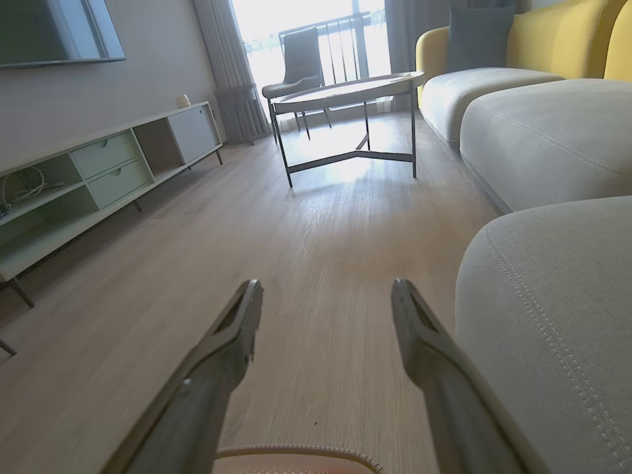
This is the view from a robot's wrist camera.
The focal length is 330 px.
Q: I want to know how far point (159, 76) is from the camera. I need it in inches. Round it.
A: Maybe 113 inches.
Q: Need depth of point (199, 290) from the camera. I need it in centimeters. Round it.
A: 115 centimeters.
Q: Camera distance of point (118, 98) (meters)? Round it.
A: About 2.42 meters from the camera.
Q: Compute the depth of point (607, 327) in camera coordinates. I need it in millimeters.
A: 268 millimeters from the camera.
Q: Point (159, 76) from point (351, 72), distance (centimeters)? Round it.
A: That's roughly 199 centimeters.
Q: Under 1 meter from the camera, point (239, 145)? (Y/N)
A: N
